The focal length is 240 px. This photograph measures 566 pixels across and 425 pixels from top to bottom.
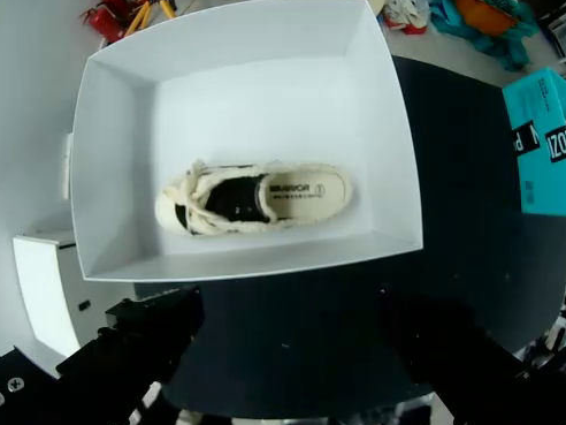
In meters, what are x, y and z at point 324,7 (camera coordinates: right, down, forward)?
(0.049, -0.247, 0.214)

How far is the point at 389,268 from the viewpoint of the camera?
13.58 inches

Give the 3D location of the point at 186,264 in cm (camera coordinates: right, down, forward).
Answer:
(-11.7, 6.4, 27.7)

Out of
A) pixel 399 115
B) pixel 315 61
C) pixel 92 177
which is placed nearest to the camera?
pixel 399 115

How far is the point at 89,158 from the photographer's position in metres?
0.238

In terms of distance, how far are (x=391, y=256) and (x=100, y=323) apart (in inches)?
39.87

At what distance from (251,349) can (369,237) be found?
258mm

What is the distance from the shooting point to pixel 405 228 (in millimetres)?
232

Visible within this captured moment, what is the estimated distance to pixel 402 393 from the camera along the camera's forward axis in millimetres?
353

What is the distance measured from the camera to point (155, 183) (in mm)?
345

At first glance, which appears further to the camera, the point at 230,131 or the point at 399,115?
the point at 230,131

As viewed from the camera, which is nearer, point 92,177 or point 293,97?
point 92,177

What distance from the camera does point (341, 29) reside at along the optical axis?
259 millimetres

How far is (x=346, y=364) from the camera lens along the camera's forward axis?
35.1 cm

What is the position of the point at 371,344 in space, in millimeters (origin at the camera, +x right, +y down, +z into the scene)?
(147, 225, 349)

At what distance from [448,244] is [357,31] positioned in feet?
1.192

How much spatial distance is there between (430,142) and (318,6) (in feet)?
0.898

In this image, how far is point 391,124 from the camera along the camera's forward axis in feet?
0.751

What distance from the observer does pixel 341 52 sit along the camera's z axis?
0.321 metres

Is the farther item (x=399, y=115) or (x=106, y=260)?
(x=106, y=260)

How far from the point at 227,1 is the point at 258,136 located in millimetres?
1271

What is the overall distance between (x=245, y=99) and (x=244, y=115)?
1.06 inches

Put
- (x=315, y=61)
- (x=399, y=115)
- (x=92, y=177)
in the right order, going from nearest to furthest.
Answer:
(x=399, y=115)
(x=92, y=177)
(x=315, y=61)
